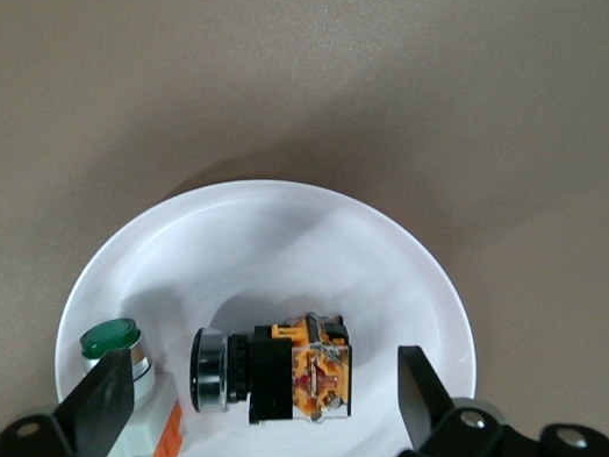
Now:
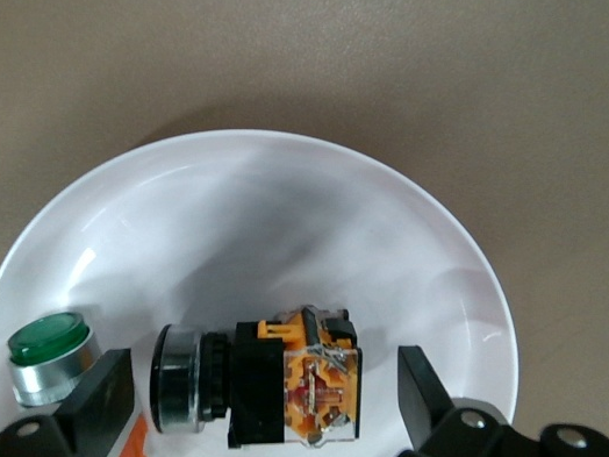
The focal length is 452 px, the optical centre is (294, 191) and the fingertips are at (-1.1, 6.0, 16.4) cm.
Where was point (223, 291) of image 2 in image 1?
[244, 301]
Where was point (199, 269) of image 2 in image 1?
[224, 284]
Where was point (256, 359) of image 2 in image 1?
[270, 354]
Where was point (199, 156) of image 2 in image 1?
[224, 198]
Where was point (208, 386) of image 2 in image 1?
[234, 375]
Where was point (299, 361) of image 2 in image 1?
[303, 354]
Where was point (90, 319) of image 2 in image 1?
[140, 323]
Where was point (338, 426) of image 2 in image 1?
[334, 406]
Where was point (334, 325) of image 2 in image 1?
[331, 327]
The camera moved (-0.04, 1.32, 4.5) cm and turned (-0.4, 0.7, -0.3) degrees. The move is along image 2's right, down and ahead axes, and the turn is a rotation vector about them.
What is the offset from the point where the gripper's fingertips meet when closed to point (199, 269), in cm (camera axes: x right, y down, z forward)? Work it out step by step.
Match in image 1: (224, 284)
Lens distortion: small
Corrected for the turn = (224, 284) rotated by (0.4, -0.7, 0.3) degrees = (218, 281)
Shift in x = 218 − 199 = 19 px
Pixels from centre = 218 − 294 = -76 px
Depth = (focal length × move right − pixels from centre × move ahead) / shift = (452 × (-0.04) − (-76) × 4.5) / 19 = (-18.08 − (-342)) / 19 = 323.92 / 19 = 17.0 cm
Right of the camera = (x − centre x) × depth / focal length = (199 − 294) × 17.0 / 452 = -3.6 cm
Down from the camera = (y − centre y) × depth / focal length = (269 − 191) × 17.0 / 452 = 2.9 cm
From the fingertips = (right, down, depth) − fingertips = (-3.6, 2.9, 17.0) − (-1.1, 6.0, 16.4) = (-2.5, -3.1, 0.6) cm
Would closing now pinch that exact spot? no
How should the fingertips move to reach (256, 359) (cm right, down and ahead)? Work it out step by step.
Match in image 1: (270, 354)
Lens distortion: small
Corrected for the turn = (270, 354) rotated by (0.4, -0.7, 0.3) degrees = (264, 350)
Shift in y = 350 − 359 = -9 px, too small to triangulate
Depth ≈ 14.7 cm
Right of the camera = (x − centre x) × depth / focal length = (256 − 294) × 14.7 / 452 = -1.2 cm
Down from the camera = (y − centre y) × depth / focal length = (359 − 191) × 14.7 / 452 = 5.5 cm
From the fingertips = (right, down, depth) − fingertips = (-1.2, 5.5, 14.7) − (-1.1, 6.0, 16.4) = (-0.1, -0.5, -1.7) cm
Would closing now pinch that exact spot? yes
